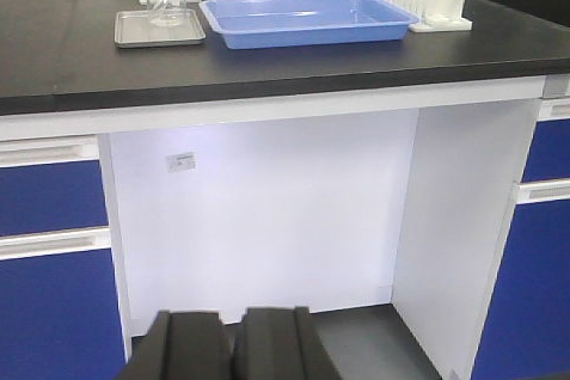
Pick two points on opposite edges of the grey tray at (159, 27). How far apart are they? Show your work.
True size ≈ 14.7 cm
Endpoints: (115, 29), (201, 27)
Size in the image = √((201 - 115)² + (29 - 27)²) = 86 px
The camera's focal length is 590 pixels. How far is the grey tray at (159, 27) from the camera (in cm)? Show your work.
Depth = focal length × true size / size in the image = 590 × 14.7 / 86 = 100.8 cm
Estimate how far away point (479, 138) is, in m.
1.053
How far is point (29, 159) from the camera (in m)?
0.794
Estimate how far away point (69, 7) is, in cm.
119.3
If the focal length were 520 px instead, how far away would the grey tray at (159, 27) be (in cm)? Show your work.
Depth = focal length × true size / size in the image = 520 × 14.7 / 86 = 88.9 cm
